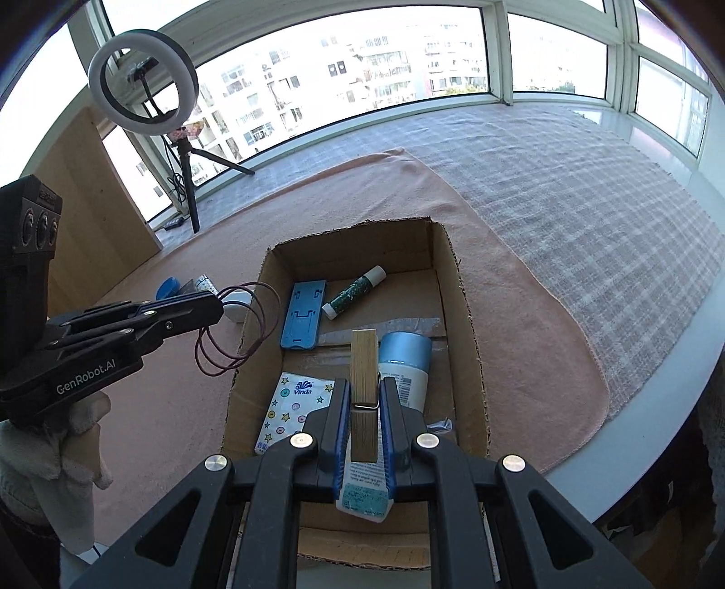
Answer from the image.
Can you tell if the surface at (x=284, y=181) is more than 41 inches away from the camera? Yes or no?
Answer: No.
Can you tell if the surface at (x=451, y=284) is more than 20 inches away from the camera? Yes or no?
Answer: No.
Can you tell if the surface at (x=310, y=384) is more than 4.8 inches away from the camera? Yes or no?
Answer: Yes.
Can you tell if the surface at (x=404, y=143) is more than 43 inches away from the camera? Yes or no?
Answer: No.
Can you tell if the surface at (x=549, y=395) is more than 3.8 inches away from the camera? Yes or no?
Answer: Yes.
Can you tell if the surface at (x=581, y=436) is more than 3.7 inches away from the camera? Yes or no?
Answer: Yes.
